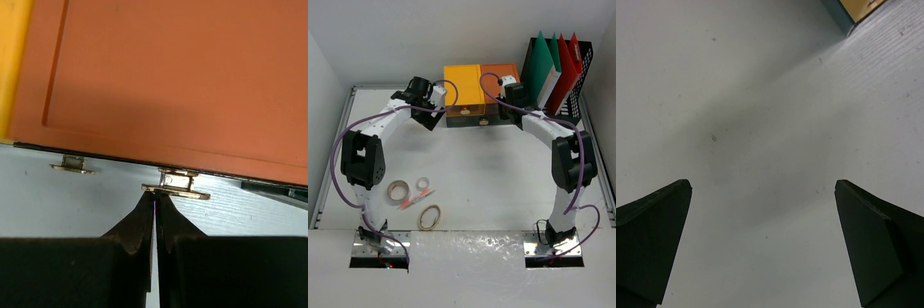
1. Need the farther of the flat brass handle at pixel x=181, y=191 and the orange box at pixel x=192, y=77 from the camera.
The flat brass handle
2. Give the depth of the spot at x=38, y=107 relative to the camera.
11.2 cm
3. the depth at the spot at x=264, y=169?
11.4 cm
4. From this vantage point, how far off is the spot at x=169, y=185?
13.6 cm
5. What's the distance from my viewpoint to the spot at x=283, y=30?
11.9 cm
